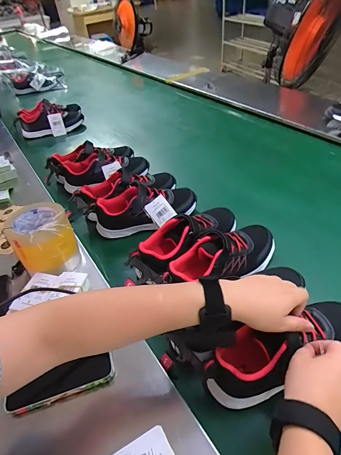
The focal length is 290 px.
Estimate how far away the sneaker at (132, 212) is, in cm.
68.0
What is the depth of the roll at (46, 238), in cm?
56.2
